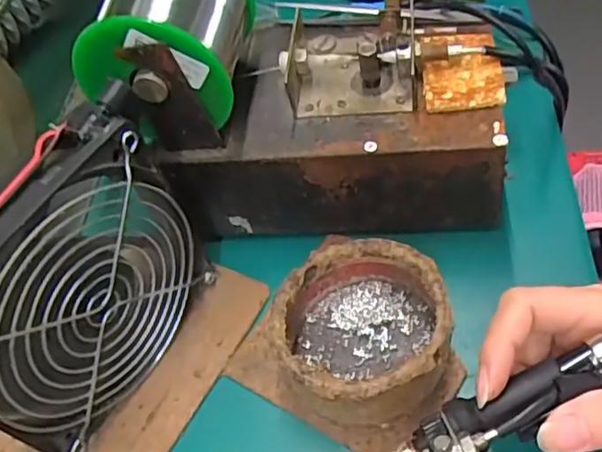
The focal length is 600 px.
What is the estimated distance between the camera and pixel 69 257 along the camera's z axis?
0.254 meters

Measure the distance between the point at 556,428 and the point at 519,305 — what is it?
0.046 m

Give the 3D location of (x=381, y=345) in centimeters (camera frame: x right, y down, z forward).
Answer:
(4.2, 6.1, 30.1)

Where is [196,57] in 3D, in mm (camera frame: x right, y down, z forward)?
(-43, -73, 274)

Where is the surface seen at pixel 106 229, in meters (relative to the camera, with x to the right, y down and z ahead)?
(-0.078, 0.002, 0.262)

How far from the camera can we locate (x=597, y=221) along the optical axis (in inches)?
21.76

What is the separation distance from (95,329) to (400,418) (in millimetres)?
144

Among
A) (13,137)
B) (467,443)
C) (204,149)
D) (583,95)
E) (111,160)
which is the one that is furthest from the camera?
(583,95)

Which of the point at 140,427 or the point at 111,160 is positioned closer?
the point at 111,160

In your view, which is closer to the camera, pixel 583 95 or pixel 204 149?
pixel 204 149

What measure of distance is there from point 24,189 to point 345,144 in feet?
0.461

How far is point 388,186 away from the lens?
1.024ft

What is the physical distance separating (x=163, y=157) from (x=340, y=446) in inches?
6.63

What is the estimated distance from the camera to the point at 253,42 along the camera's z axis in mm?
365

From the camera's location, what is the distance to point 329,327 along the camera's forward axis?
0.313m

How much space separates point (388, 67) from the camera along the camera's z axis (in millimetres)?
320

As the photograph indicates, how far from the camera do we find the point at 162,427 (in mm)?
302

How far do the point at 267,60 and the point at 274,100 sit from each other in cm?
3.0

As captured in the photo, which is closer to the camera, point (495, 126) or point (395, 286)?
point (495, 126)

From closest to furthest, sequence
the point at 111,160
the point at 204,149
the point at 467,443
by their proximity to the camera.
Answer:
the point at 467,443
the point at 111,160
the point at 204,149

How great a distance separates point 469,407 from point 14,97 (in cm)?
27.5

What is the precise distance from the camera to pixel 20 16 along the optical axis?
1.679 feet

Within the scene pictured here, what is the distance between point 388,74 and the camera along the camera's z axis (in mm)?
320
